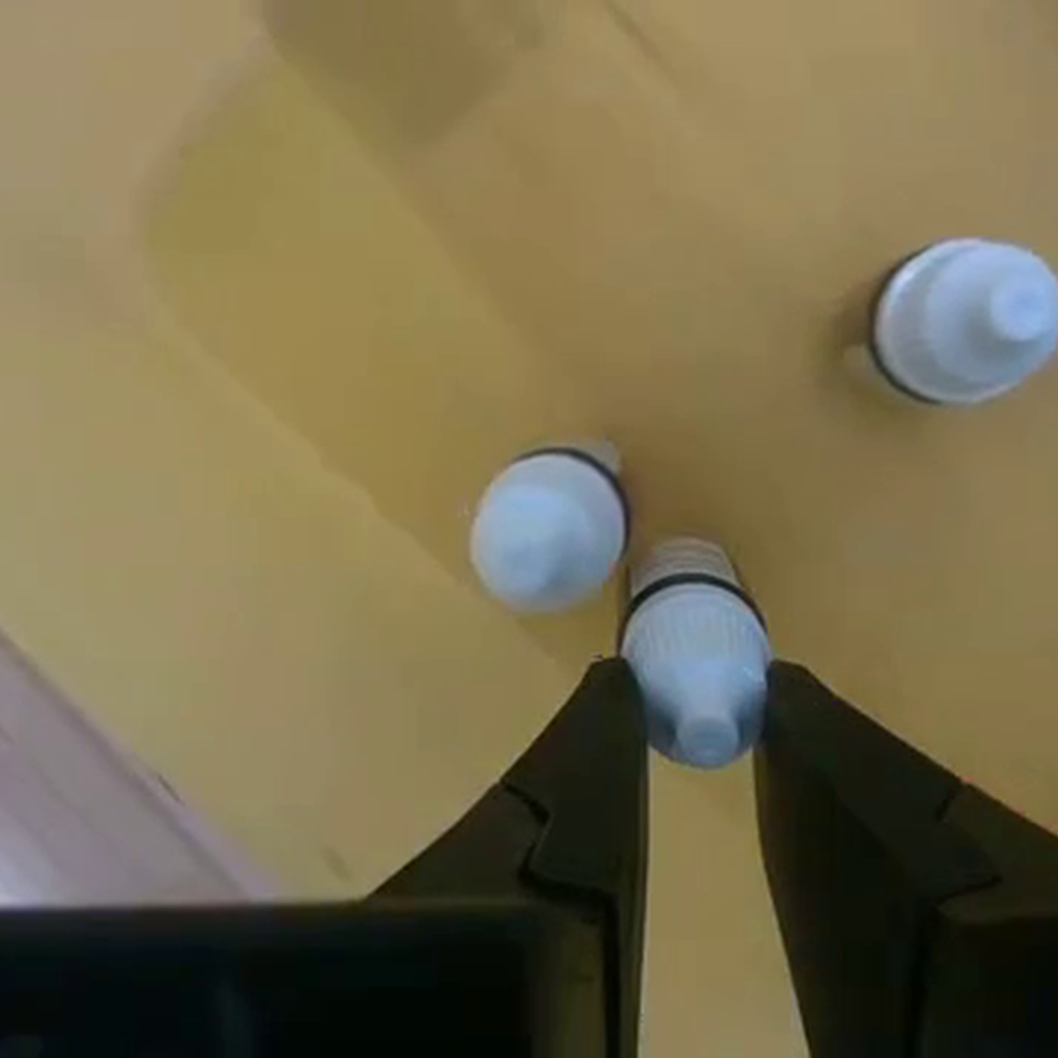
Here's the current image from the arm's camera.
> How far away from the viewer does the bottle sit, in centimetres? A rough figure will do. Don't use digits.
Ten centimetres.
> Is the breadth of the bottle smaller than 4 centimetres? Return a boolean.
True
